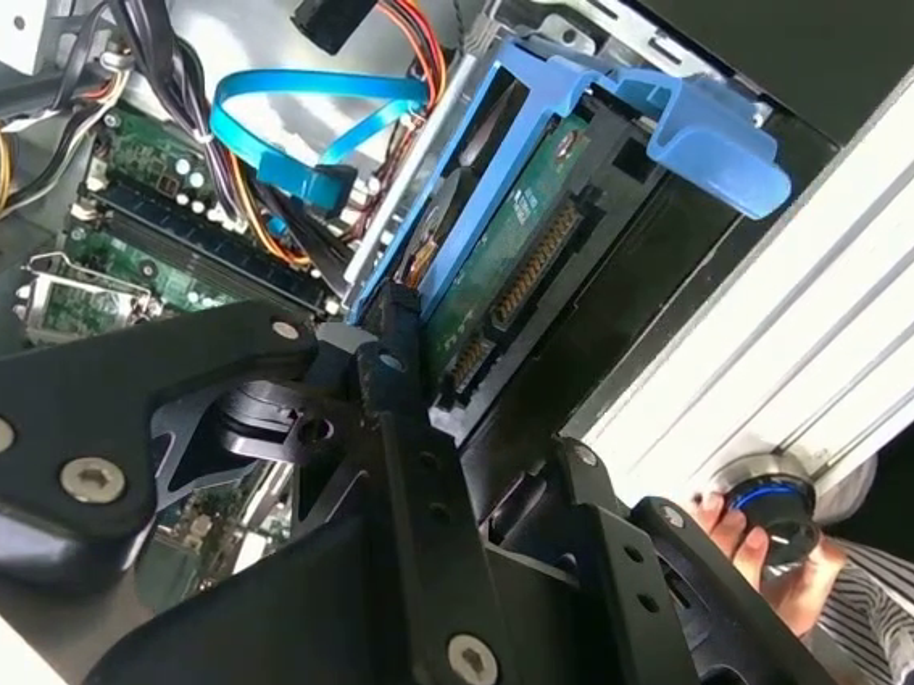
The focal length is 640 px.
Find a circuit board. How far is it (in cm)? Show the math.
Position in the image: (505, 265)
Edges: (433, 376), (587, 140)
Span in pixels = √((587 - 433)² + (376 - 140)²) = 282 px
Physical span ≈ 5.4 cm
Depth = focal length × physical span / span in pixels = 640 × 5.4 / 282 = 12.3 cm
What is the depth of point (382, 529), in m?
0.078
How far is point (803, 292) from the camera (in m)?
0.387
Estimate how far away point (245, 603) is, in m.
0.066
